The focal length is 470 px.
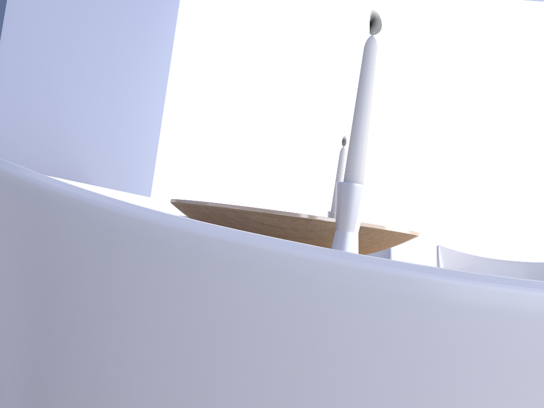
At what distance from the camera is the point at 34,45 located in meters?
2.05

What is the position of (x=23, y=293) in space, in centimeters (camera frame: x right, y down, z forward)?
(-11, 4, 21)

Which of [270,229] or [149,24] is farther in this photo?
[149,24]

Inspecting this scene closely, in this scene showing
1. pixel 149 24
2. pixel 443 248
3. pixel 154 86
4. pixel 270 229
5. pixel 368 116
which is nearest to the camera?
pixel 368 116

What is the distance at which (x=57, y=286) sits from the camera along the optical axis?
0.64 feet

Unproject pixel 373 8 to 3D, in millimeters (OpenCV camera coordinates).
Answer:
(126, -244, 588)

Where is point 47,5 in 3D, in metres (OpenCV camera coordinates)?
(-1.00, -0.88, 2.10)

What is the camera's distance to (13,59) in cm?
193

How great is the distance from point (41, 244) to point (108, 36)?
2786 mm

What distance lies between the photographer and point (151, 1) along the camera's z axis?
10.5 feet

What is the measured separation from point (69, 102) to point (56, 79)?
0.52 feet

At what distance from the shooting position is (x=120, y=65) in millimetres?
2870

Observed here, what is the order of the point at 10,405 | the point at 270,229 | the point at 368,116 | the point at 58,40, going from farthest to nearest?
the point at 58,40, the point at 270,229, the point at 368,116, the point at 10,405

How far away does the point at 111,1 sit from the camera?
2662 mm

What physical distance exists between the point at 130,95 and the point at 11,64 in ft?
3.77

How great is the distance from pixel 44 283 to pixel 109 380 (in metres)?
0.05

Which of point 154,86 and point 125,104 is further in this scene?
point 154,86

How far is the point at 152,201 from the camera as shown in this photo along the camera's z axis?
2.42 meters

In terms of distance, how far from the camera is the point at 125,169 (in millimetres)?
3129

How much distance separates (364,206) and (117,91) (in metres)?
2.63

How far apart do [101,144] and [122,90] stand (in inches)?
16.1

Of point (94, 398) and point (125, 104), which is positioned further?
point (125, 104)

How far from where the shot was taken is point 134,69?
10.1 ft
